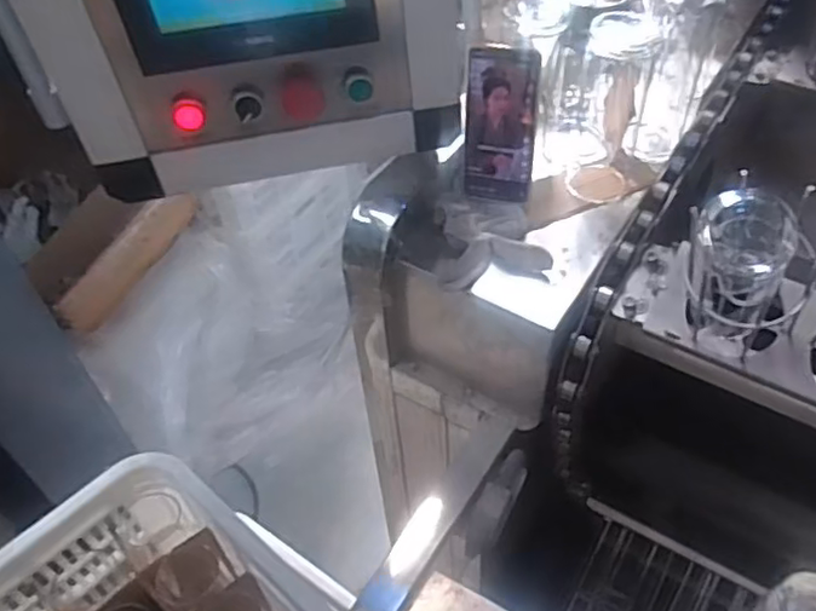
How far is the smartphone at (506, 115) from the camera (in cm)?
77.6
